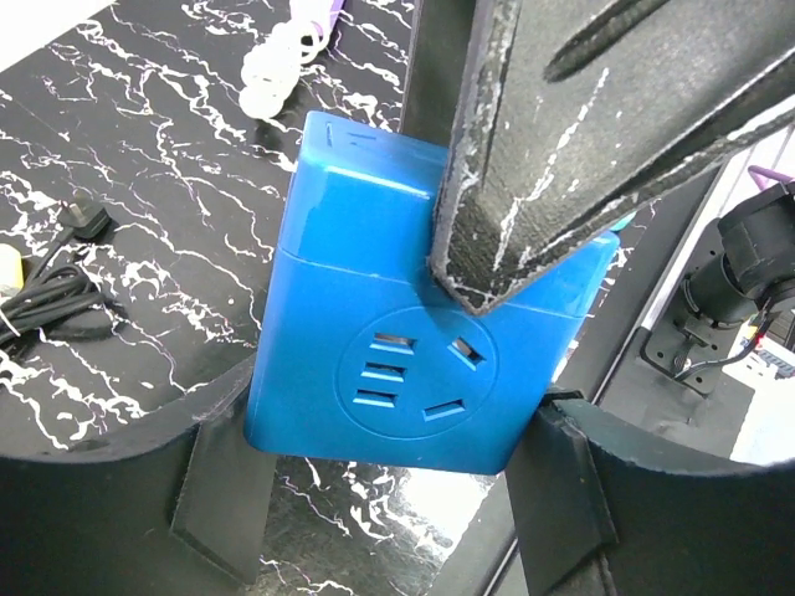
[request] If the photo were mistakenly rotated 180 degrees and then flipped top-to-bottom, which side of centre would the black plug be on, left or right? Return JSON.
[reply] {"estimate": "right"}
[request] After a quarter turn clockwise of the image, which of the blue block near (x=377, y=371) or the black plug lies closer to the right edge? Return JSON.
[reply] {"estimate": "the black plug"}
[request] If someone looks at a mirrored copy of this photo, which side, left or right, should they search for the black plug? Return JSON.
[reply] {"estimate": "right"}
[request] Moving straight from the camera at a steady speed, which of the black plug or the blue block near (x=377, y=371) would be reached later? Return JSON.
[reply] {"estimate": "the black plug"}
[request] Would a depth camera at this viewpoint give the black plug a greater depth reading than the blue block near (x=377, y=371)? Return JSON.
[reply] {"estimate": "yes"}
